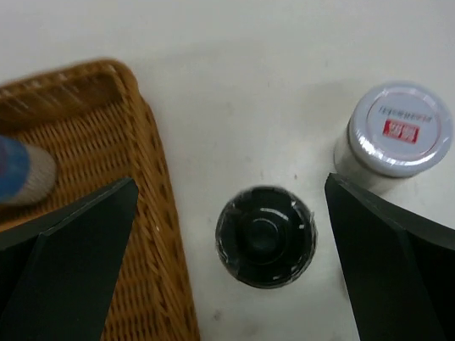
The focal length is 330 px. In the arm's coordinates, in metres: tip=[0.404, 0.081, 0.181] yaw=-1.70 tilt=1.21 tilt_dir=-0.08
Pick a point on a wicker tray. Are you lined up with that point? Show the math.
Wicker tray: pixel (84, 112)
Spot straight below the gripper: (245, 200)
Gap right in the picture ~ -0.178 m
Gap up in the picture ~ 0.110 m
Picture right, in the arm's axes = (cos(yaw), sin(yaw)) = (cos(-1.70), sin(-1.70)) = (-0.129, -0.992)
Picture up, in the arm's axes = (-sin(yaw), cos(yaw)) = (0.992, -0.129)
Move = gap right * picture right + gap up * picture up = -0.178 * (-0.129, -0.992) + 0.110 * (0.992, -0.129) = (0.132, 0.162) m
Goal = tip + move = (0.404, 0.081) + (0.132, 0.162) = (0.536, 0.243) m
Length of the move = sqrt(0.132**2 + 0.162**2) = 0.209 m
Lined up (within 0.02 m)? 0.209 >= 0.02, so no
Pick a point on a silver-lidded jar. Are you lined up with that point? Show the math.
Silver-lidded jar: pixel (396, 136)
Spot straight below the gripper: (245, 200)
Gap right in the picture ~ 0.095 m
Gap up in the picture ~ 0.038 m
Picture right, in the arm's axes = (cos(yaw), sin(yaw)) = (cos(-1.70), sin(-1.70)) = (-0.129, -0.992)
Picture up, in the arm's axes = (-sin(yaw), cos(yaw)) = (0.992, -0.129)
Move = gap right * picture right + gap up * picture up = 0.095 * (-0.129, -0.992) + 0.038 * (0.992, -0.129) = (0.025, -0.099) m
Goal = tip + move = (0.404, 0.081) + (0.025, -0.099) = (0.429, -0.018) m
Length of the move = sqrt(0.025**2 + (-0.099)**2) = 0.102 m
Lined up (within 0.02 m)? 0.102 >= 0.02, so no
